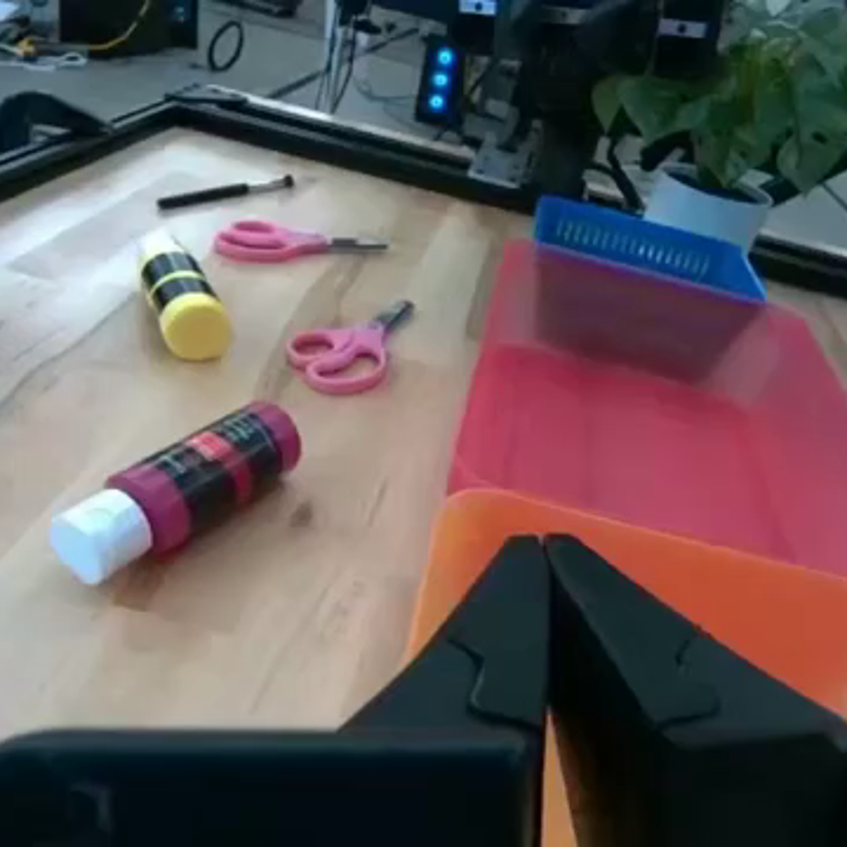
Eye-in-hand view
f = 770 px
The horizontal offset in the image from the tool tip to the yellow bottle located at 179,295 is 15.9 centimeters left.
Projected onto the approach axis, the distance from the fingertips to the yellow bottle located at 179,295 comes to 28.8 centimeters.
